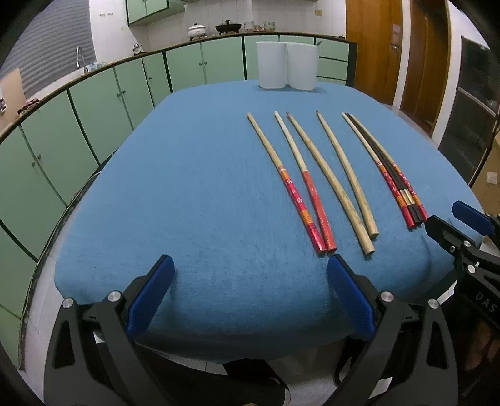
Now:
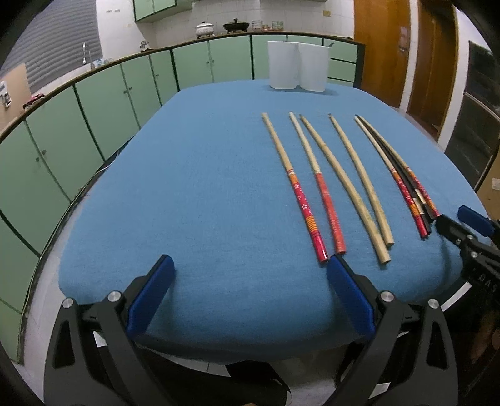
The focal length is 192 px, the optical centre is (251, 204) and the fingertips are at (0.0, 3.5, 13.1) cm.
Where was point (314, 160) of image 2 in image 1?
[300, 158]
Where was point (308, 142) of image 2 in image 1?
[293, 140]
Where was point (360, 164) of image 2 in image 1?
[346, 158]
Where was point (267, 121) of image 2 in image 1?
[252, 120]
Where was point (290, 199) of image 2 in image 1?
[283, 195]
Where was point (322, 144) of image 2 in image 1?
[308, 141]
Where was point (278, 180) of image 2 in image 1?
[270, 177]
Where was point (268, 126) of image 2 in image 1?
[254, 126]
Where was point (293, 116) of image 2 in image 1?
[278, 115]
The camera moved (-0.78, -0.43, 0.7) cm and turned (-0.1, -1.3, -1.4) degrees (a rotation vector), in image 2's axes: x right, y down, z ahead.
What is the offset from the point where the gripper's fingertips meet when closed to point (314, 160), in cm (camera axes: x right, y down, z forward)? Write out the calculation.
Match in image 1: (300, 158)
Lens distortion: small
With the camera's turn undone = (300, 158) rotated by (0.1, 1.3, 1.4) degrees = (306, 159)
Disparity in x = 306 - 314 = -8 px, too small to triangulate
Estimated depth ≈ 17.7 cm
Right of the camera ≈ 6.1 cm
Down from the camera ≈ -4.3 cm
Offset = (right, down, depth) - fingertips = (6.1, -4.3, 17.7) - (0.0, 3.5, 13.1) = (6.1, -7.8, 4.6) cm
Would closing now pinch that exact spot? no
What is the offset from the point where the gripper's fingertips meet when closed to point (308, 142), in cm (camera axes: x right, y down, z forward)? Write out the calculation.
Match in image 1: (293, 140)
Lens distortion: small
With the camera's turn undone = (293, 140) rotated by (0.1, 1.3, 1.4) degrees = (299, 140)
Disparity in x = 299 - 308 = -9 px, too small to triangulate
Estimated depth ≈ 20.0 cm
Right of the camera ≈ 6.4 cm
Down from the camera ≈ -7.0 cm
Offset = (right, down, depth) - fingertips = (6.4, -7.0, 20.0) - (0.0, 3.5, 13.1) = (6.4, -10.5, 6.9) cm
Would closing now pinch that exact spot? no
